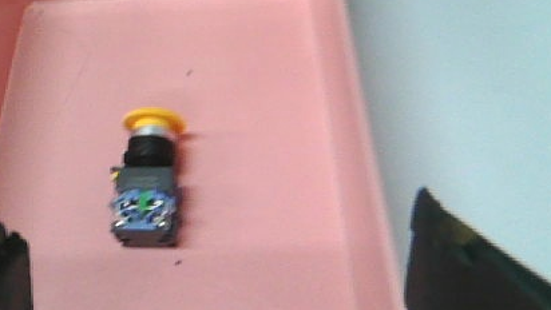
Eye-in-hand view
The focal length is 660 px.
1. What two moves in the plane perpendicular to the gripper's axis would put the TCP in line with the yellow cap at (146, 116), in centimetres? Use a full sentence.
The sideways and vertical offset from the gripper's axis to the yellow cap at (146, 116) is 3.8cm to the left and 8.7cm down.
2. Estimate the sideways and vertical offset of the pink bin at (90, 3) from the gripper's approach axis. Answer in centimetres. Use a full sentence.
The alignment correction needed for the pink bin at (90, 3) in the end effector's frame is 9.0cm to the left and 4.7cm down.
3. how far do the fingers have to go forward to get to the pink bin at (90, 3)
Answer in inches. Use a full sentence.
For the fingertips to be even with the pink bin at (90, 3), the arm must advance 15.5in.
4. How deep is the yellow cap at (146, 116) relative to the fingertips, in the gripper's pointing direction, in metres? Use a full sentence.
Measured along the approach axis, the fingertips are short of the yellow cap at (146, 116) by 0.268m.
